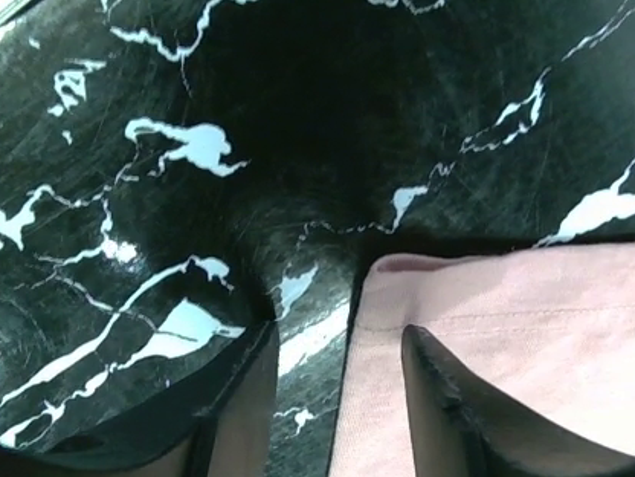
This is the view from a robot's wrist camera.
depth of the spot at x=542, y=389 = 7 inches.
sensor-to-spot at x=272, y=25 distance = 4 inches.
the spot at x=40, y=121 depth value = 5 inches.
